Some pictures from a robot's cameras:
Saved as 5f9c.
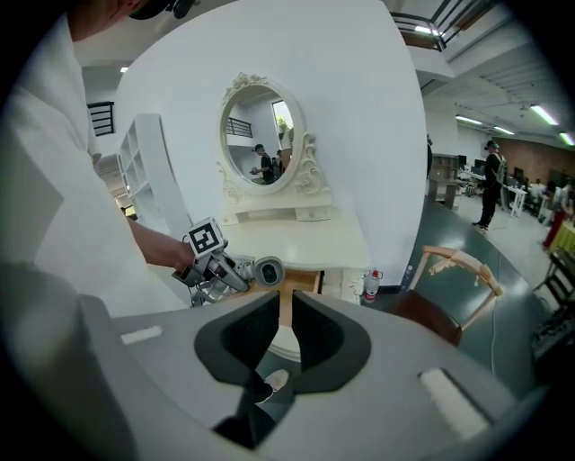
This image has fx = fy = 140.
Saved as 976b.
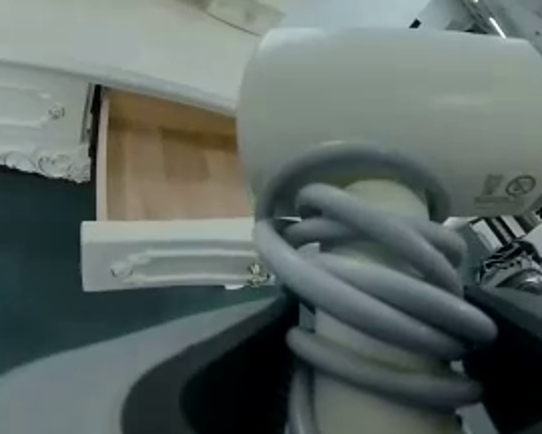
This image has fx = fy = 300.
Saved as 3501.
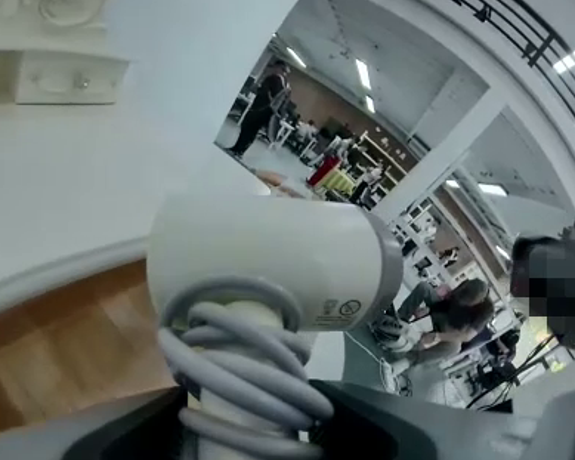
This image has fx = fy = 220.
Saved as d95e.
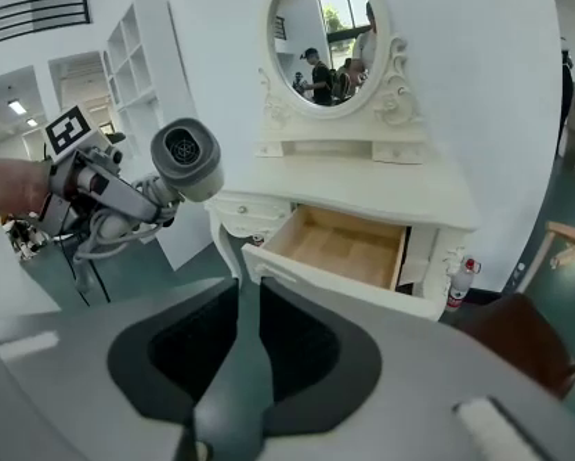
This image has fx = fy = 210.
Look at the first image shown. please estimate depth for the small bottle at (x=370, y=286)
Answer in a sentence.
It's roughly 85.7 cm from the lens.
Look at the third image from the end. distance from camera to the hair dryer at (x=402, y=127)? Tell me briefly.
Roughly 9.5 cm.
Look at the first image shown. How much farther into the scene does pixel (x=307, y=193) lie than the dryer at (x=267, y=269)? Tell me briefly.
Around 45.3 cm, I think.
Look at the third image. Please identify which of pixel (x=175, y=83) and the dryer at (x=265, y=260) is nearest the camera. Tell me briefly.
Should be the dryer at (x=265, y=260).
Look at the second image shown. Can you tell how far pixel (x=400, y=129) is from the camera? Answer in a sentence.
That's 9.5 cm.
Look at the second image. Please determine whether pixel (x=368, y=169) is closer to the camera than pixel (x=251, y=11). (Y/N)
Y
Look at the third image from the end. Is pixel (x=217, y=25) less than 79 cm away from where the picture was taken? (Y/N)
Y
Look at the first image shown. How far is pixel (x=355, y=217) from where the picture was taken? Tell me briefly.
Roughly 62.8 cm.
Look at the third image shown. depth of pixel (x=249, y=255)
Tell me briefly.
10.8 cm, roughly.
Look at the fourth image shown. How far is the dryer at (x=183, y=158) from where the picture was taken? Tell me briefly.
About 17.3 cm.
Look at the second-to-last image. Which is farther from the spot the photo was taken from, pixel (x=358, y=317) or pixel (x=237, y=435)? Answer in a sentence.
The more distant is pixel (x=358, y=317).
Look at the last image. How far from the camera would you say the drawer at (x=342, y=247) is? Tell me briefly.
Around 61.9 cm.
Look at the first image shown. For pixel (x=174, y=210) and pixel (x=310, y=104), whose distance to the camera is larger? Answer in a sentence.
Pixel (x=174, y=210) sits farther back.
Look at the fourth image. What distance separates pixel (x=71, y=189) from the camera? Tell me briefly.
Maybe 16.0 cm.
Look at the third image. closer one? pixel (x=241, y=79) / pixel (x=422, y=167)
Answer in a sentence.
Pixel (x=241, y=79) is in front.
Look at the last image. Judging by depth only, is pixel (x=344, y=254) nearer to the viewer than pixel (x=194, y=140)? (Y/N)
N
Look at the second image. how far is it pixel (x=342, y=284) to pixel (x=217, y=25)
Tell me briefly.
Around 68.7 cm, point to point.
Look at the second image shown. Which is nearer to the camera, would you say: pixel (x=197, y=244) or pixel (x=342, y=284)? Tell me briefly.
Should be pixel (x=342, y=284).
